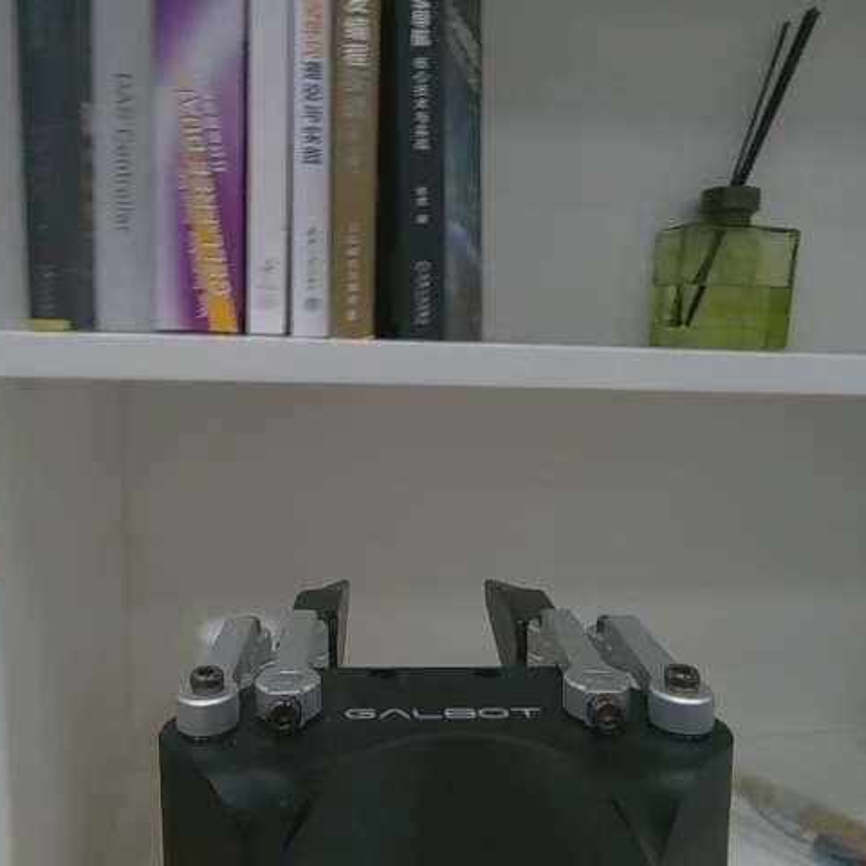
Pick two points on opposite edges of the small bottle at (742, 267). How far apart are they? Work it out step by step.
Real size ≈ 9.7 cm
Endpoints: (656, 264), (795, 270)
Size in the image = √((795 − 656)² + (270 − 264)²) = 139 px
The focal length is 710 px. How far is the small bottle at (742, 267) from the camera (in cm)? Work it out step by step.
Depth = focal length × real size ÷ size in the image = 710 × 9.7 ÷ 139 = 49.5 cm
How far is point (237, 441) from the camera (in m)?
0.524
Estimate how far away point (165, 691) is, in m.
0.550
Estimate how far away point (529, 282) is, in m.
0.531
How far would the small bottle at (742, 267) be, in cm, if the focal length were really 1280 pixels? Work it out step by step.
Depth = focal length × real size ÷ size in the image = 1280 × 9.7 ÷ 139 = 89.3 cm
